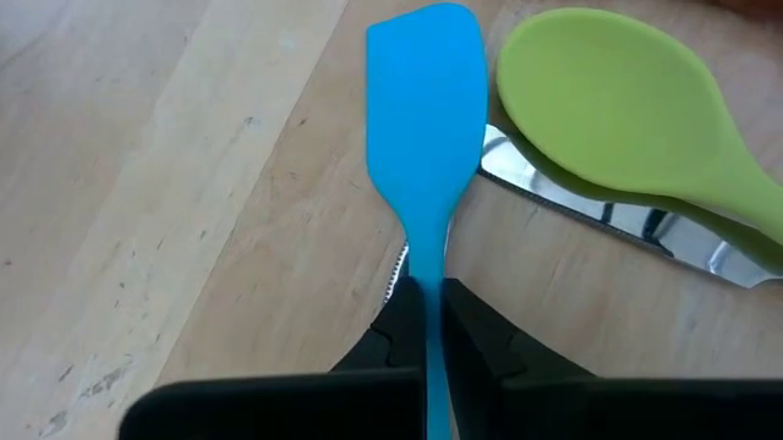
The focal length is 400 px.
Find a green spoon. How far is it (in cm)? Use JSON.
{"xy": [609, 92], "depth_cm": 9.6}
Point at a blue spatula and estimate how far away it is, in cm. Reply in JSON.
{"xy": [425, 48], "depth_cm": 10.7}
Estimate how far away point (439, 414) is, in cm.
9.7
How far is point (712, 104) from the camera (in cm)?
9.2
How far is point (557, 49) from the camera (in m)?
0.096
